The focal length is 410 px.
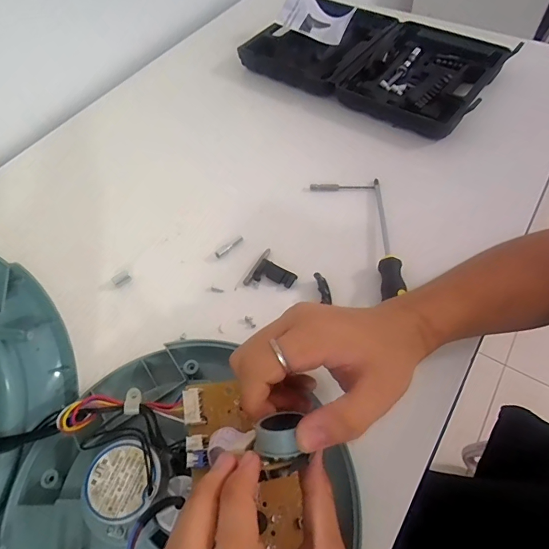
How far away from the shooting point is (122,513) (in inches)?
9.95

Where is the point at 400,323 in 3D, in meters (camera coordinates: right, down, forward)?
(0.085, 0.033, 0.276)

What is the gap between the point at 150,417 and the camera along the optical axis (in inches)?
11.29

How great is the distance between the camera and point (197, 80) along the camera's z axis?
591mm

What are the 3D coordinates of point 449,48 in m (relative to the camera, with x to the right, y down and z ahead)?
(0.240, -0.310, 0.563)

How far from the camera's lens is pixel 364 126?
0.536 m

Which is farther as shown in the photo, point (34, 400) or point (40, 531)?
point (34, 400)

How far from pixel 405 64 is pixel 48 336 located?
21.62 inches

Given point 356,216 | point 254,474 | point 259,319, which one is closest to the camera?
point 254,474

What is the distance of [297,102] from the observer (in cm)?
57.0

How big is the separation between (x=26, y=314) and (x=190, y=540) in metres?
0.219

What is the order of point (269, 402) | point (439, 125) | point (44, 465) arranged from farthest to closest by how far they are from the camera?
1. point (439, 125)
2. point (44, 465)
3. point (269, 402)

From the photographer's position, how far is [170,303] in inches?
16.06

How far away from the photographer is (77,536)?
27.2cm

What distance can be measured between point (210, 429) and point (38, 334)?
157 mm

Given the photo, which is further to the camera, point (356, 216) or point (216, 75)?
point (216, 75)

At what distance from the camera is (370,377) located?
24.0cm

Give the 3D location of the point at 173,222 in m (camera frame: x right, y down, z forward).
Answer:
(-0.115, -0.060, 0.470)

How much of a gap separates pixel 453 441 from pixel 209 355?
804 mm

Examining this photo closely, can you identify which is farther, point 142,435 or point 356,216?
point 356,216

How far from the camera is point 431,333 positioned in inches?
11.14

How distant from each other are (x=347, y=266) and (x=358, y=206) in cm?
8.0

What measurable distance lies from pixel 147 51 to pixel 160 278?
0.906m
